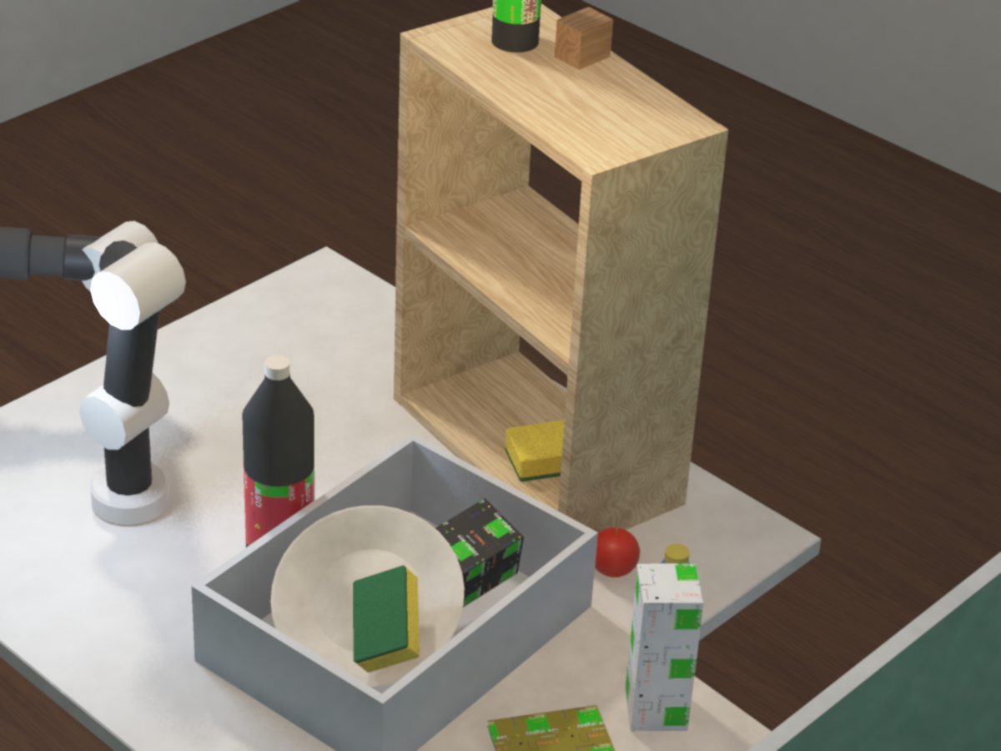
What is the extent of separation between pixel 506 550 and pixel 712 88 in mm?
2874

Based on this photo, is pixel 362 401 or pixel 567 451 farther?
pixel 362 401

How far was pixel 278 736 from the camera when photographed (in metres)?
2.731

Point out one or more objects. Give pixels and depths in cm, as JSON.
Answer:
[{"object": "bottle", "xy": [276, 451], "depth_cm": 282.9}, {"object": "plate", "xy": [354, 556], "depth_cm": 281.2}]

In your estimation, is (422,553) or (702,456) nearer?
(422,553)

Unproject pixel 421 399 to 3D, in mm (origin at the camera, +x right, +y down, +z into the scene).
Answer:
(-110, 33, 3251)

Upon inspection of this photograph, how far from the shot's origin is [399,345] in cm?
321.0

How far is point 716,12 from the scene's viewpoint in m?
5.559

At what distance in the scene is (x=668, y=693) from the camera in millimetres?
2728

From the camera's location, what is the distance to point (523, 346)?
15.168 ft

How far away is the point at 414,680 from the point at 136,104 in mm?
2949

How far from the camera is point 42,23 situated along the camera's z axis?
5209 mm

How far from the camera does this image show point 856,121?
17.691 feet

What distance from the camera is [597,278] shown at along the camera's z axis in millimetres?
2778

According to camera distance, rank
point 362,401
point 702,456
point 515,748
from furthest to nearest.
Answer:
point 702,456 > point 362,401 > point 515,748

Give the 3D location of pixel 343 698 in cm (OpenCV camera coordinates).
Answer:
(-17.9, 36.7, 265.7)

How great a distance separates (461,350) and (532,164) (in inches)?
77.37

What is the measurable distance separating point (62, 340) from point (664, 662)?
2.182 m
